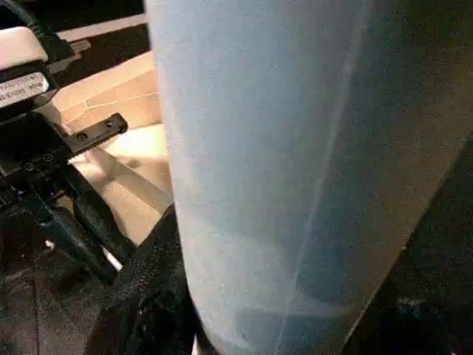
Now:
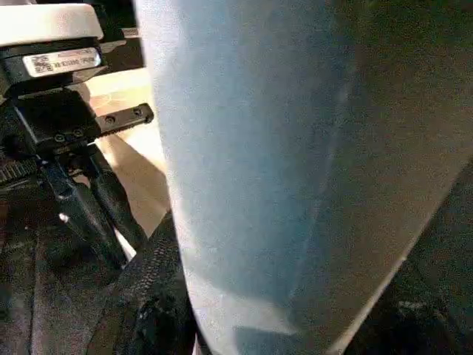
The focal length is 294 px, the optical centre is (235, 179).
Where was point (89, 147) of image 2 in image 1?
[64, 169]
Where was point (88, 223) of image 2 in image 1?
[74, 247]
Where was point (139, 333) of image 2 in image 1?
on the gripper
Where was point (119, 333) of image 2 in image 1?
on the gripper
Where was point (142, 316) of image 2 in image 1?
on the gripper
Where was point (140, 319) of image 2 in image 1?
on the gripper
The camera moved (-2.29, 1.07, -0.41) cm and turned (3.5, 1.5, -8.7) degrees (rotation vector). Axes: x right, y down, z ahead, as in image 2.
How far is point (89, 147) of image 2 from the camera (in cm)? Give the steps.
In image 1: (64, 169)
Lens distortion: small
Without the rotation = (64, 169) rotated by (-3.5, -1.5, 8.7) degrees = (56, 160)
Disparity in x = 56 - 89 = -33 px
Pixels from centre = 56 - 235 = -179 px
Depth = (focal length · move right - pixels from centre · move ahead) / disparity = (294 · (-2.29) - (-179) · (-0.41)) / (-33) = (-673.26 - 73.39) / (-33) = -746.65 / (-33) = 22.6 cm
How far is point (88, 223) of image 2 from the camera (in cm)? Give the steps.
In image 1: (74, 247)
Lens distortion: small
Without the rotation = (74, 247) rotated by (-3.5, -1.5, 8.7) degrees = (51, 241)
Disparity in x = 51 - 88 = -37 px
Pixels from centre = 51 - 235 = -184 px
Depth = (focal length · move right - pixels from centre · move ahead) / disparity = (294 · (-2.29) - (-184) · (-0.41)) / (-37) = (-673.26 - 75.44) / (-37) = -748.7 / (-37) = 20.2 cm
